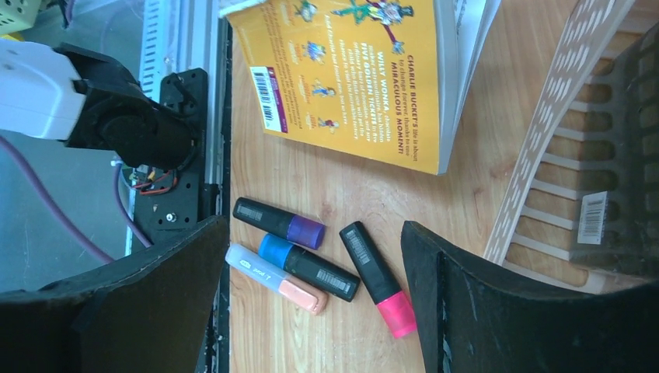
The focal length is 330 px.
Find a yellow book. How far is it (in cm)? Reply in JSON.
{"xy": [360, 67], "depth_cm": 22.1}
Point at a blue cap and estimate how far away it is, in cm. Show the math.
Position in the image: (275, 248)
Endpoints: (269, 262), (279, 238)
Size in pixels = sqrt((279 - 269)**2 + (262 - 238)**2) = 26 px
True size ~ 2.6 cm
Depth = focal length * true size / size in pixels = 330 * 2.6 / 26 = 33.0 cm
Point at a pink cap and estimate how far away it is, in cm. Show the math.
Position in the image: (394, 307)
Endpoints: (389, 297), (409, 333)
Size in pixels = sqrt((409 - 389)**2 + (333 - 297)**2) = 41 px
True size ~ 3.3 cm
Depth = focal length * true size / size in pixels = 330 * 3.3 / 41 = 26.6 cm
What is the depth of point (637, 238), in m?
0.179
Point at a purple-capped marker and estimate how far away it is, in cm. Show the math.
Position in the image: (291, 227)
Endpoints: (274, 234), (283, 210)
Size in pixels = sqrt((283 - 274)**2 + (234 - 210)**2) = 26 px
True size ~ 2.6 cm
Depth = focal length * true size / size in pixels = 330 * 2.6 / 26 = 33.0 cm
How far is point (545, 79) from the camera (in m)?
0.281
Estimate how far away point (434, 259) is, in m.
0.099
